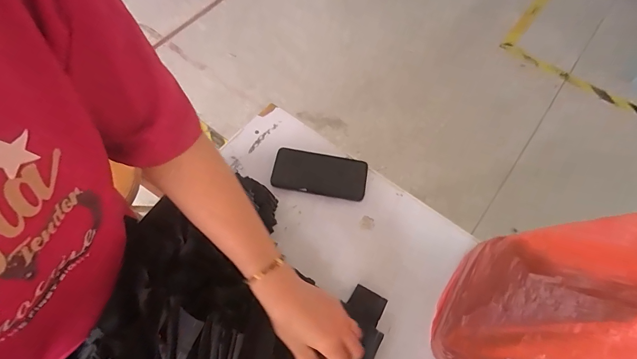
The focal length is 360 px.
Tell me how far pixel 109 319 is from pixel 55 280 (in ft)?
0.577

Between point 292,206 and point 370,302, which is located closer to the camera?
point 370,302

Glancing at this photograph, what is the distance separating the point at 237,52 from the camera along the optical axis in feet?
6.073

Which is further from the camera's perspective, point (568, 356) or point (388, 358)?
point (388, 358)

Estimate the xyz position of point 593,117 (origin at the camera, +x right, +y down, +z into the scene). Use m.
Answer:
(1.402, -0.313, 1.828)

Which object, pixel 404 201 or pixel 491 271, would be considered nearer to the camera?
pixel 491 271

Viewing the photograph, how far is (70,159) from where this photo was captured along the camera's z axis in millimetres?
274

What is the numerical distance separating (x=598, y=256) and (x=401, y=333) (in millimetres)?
274

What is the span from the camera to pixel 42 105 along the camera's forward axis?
237 millimetres

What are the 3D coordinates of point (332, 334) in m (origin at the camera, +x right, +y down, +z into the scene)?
(0.015, 0.169, 0.390)

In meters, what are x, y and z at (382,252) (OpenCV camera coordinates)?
(0.105, 0.119, 0.589)

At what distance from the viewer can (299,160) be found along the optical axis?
653 millimetres

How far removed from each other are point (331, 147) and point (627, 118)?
6.009ft

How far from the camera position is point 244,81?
5.706 feet

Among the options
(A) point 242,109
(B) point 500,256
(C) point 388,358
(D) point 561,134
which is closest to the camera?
(B) point 500,256

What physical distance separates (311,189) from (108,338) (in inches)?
14.22

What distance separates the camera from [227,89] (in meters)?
1.715

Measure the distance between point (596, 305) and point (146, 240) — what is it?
0.538 metres

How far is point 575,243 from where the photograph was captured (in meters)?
0.381

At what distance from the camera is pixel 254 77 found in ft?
5.752

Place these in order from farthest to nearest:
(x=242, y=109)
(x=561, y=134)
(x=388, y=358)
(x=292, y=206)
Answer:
1. (x=561, y=134)
2. (x=242, y=109)
3. (x=292, y=206)
4. (x=388, y=358)

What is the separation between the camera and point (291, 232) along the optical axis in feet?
1.959

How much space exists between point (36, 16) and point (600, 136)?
2266 mm
